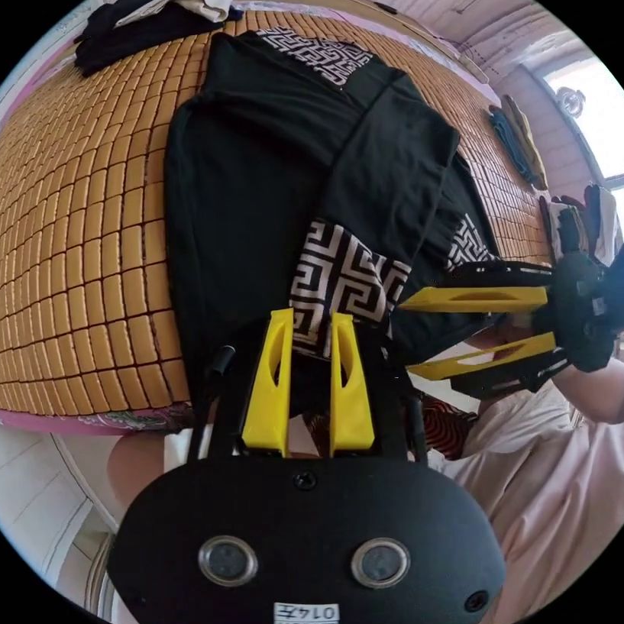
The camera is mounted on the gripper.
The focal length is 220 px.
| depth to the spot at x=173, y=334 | 16.1 centimetres |
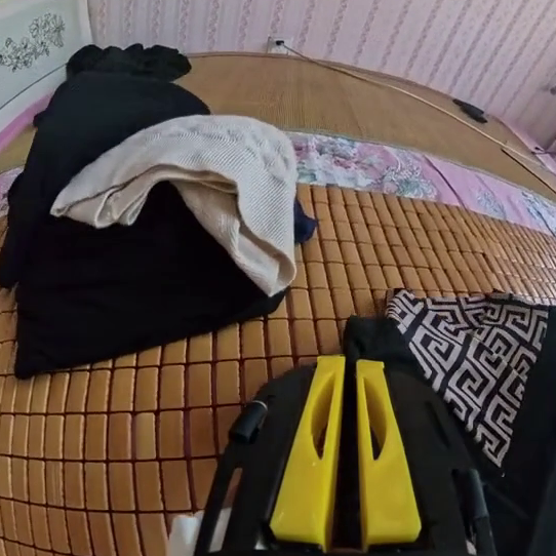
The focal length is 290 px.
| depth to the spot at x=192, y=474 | 19.3 centimetres |
